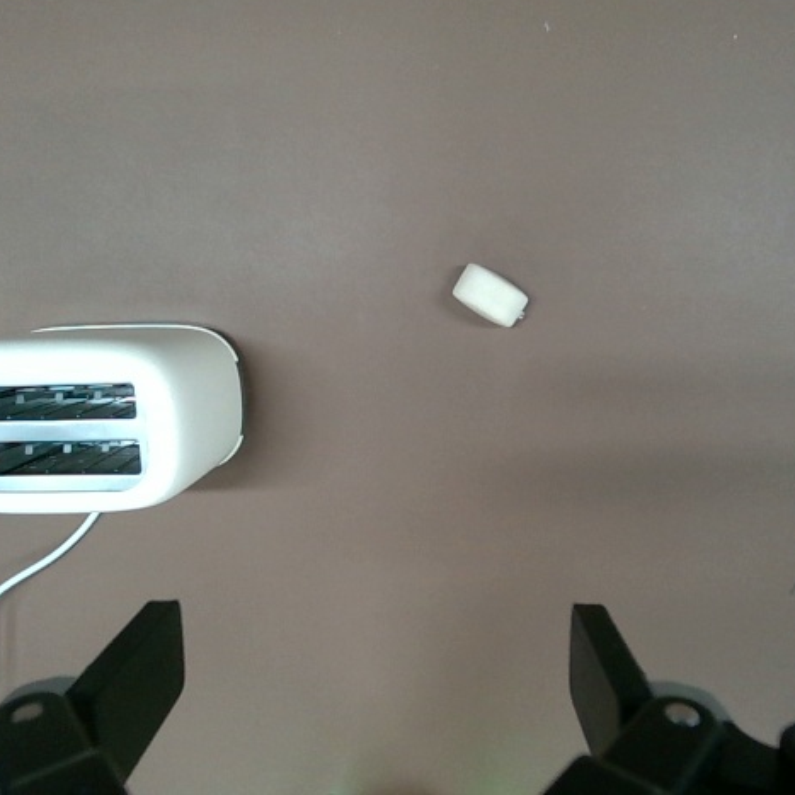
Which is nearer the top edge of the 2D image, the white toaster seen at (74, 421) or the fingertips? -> the white toaster seen at (74, 421)
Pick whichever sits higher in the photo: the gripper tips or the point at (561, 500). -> the point at (561, 500)
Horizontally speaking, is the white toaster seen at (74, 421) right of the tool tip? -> no
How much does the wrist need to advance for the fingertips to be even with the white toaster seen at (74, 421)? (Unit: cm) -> 33.1
